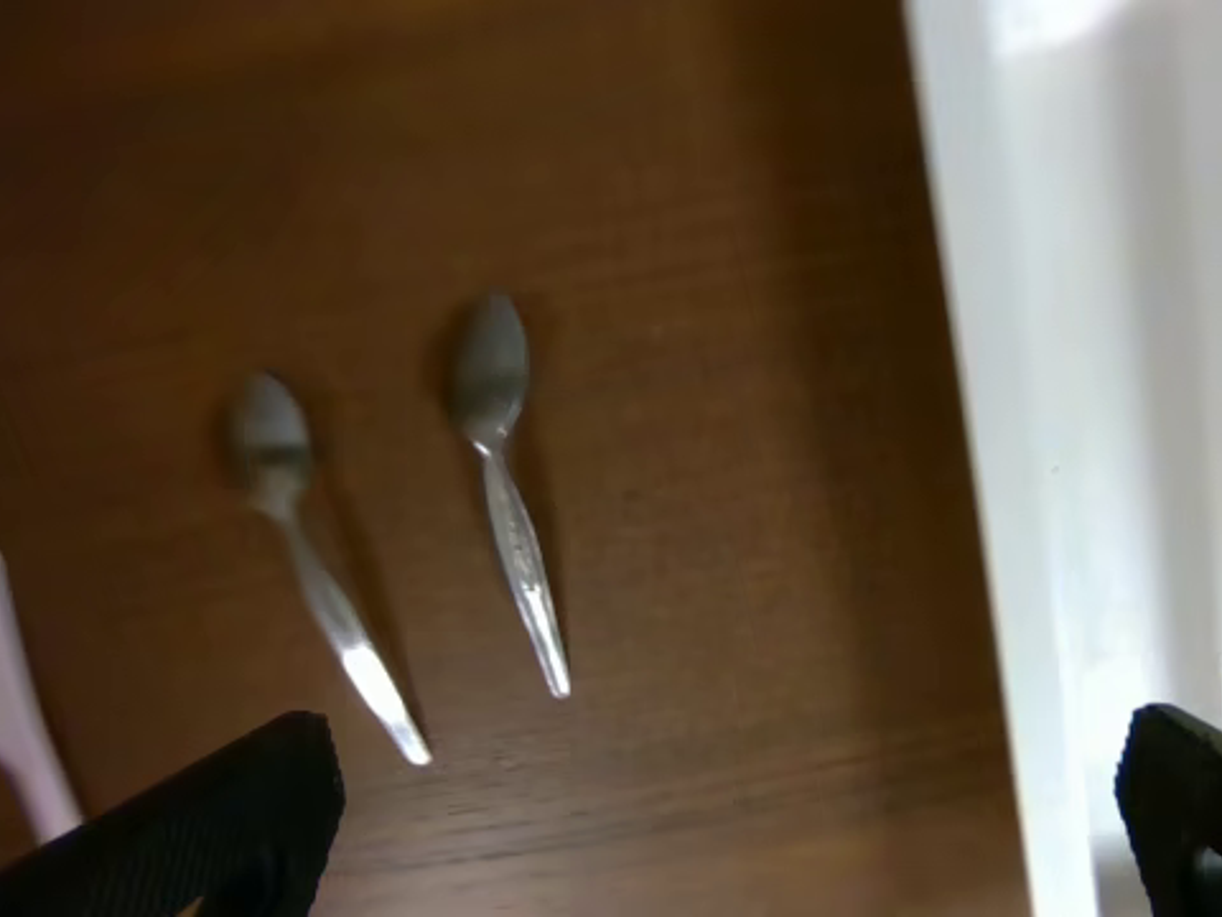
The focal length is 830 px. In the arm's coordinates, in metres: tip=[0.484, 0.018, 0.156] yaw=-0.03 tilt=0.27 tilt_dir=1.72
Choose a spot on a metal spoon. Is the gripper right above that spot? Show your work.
Metal spoon: at (271, 431)
Going straight down, the gripper lands at: (758, 469)
Error right in the picture: about -0.152 m
Error up in the picture: about 0.008 m
Picture right, in the arm's axes = (cos(yaw), sin(yaw)) = (cos(-0.03), sin(-0.03)) = (1.000, -0.030)
Picture up, in the arm's axes = (-sin(yaw), cos(yaw)) = (0.030, 1.000)
Move = error right * picture right + error up * picture up = -0.152 * (1.000, -0.030) + 0.008 * (0.030, 1.000) = (-0.152, 0.013) m
Target = tip + move = (0.484, 0.018) + (-0.152, 0.013) = (0.332, 0.031) m
Distance to move = sqrt((-0.152)^2 + 0.013^2) = 0.153 m
Lined up (within 0.02 m)? 0.153 >= 0.02, so no
